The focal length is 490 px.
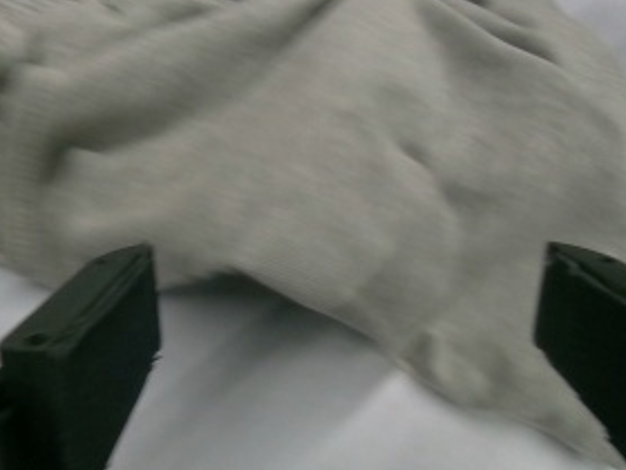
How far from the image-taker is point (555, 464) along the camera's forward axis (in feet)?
0.529

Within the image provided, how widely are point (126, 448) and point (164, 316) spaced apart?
40mm

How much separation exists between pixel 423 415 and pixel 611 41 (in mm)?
266

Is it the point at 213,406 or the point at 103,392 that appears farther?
the point at 213,406

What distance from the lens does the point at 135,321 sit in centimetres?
8.1

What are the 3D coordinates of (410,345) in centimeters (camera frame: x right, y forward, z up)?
(3.2, 16.1, -3.7)

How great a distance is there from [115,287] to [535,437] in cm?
15.0

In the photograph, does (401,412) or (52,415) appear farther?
(401,412)

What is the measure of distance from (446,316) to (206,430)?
83 millimetres

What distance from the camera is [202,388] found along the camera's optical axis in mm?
146

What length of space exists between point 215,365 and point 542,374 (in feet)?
0.349

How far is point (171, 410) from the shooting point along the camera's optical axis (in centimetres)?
14.1

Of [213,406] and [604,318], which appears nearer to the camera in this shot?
[604,318]

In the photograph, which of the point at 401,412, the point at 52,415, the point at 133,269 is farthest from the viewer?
the point at 401,412

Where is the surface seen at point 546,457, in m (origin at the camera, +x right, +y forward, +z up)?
(0.078, 0.161, -0.074)

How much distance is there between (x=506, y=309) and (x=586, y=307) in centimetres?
8.6

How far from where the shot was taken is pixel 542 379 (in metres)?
0.160

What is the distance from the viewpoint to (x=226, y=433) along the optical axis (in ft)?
0.466

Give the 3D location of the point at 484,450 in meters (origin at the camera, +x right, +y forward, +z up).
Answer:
(0.055, 0.157, -0.070)

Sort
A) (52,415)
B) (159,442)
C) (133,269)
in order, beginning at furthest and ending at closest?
(159,442) → (133,269) → (52,415)

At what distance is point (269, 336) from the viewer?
0.523 ft

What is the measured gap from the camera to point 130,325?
79 mm

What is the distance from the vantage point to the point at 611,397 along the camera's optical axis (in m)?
0.077
